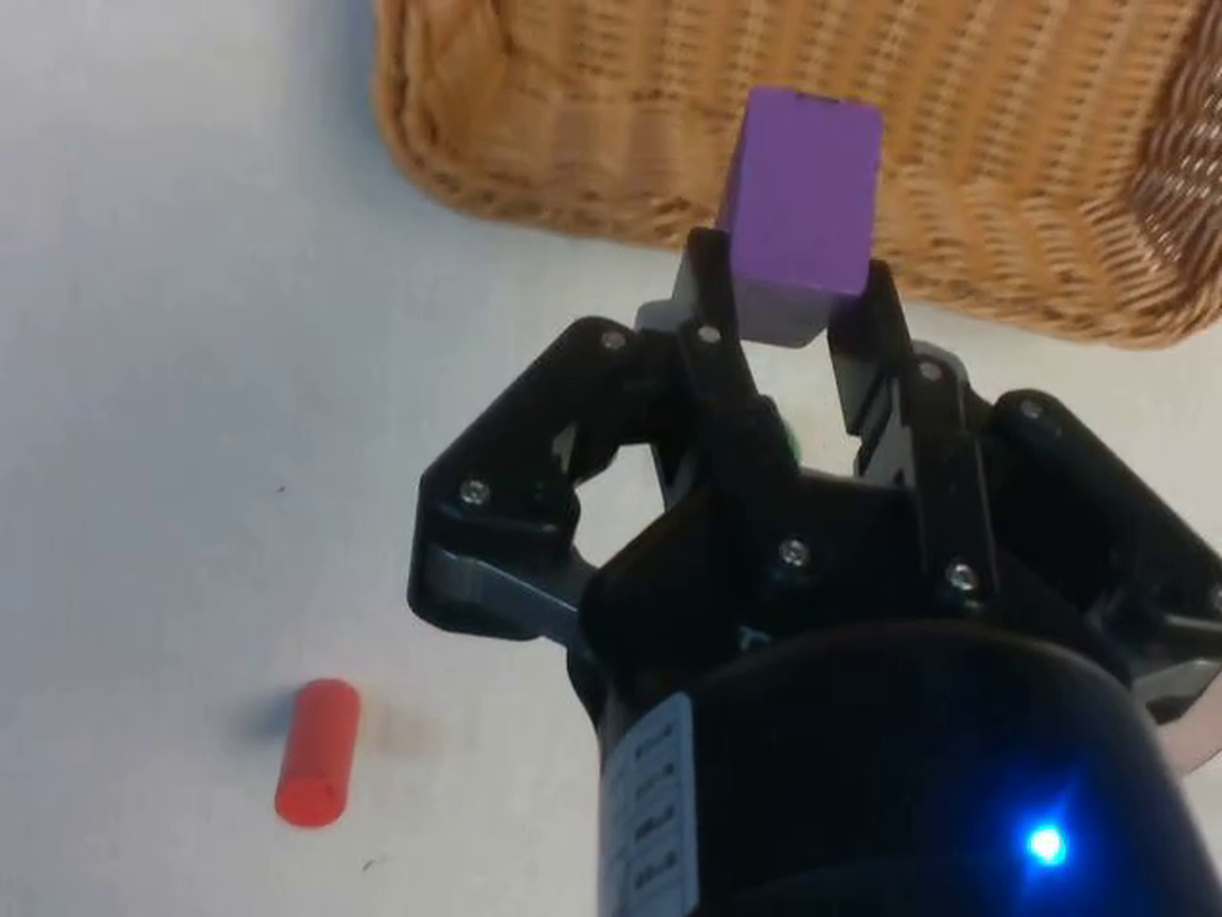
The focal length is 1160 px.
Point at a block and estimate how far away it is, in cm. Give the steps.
Location: (802, 190)
Edges: (777, 345), (818, 96)
Span in pixels = √((818 - 777)² + (345 - 96)²) = 252 px
True span ≈ 4.7 cm
Depth = focal length · true span / span in pixels = 1160 · 4.7 / 252 = 21.6 cm
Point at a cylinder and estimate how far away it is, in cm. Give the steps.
Location: (316, 753)
Edges: (306, 828), (331, 679)
Span in pixels = √((331 - 306)² + (828 - 679)²) = 151 px
True span ≈ 6.6 cm
Depth = focal length · true span / span in pixels = 1160 · 6.6 / 151 = 50.7 cm
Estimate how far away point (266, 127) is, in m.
0.390
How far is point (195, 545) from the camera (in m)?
0.473
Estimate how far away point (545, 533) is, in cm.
15.1
